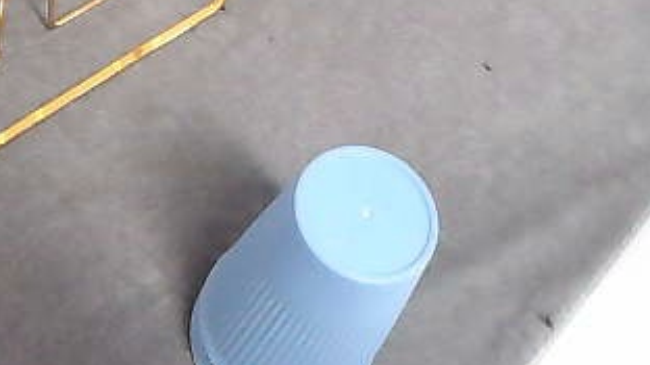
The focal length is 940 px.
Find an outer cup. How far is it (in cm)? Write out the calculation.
Pixel: (298, 305)
Opposite edges: (237, 241), (390, 327)
Apparent size = √((390 − 237)² + (327 − 241)²) = 176 px
Actual size ≈ 7.1 cm
Depth = focal length × actual size / apparent size = 940 × 7.1 / 176 = 37.9 cm
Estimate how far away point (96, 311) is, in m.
0.426
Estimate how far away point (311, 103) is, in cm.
52.9
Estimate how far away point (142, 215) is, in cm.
45.9
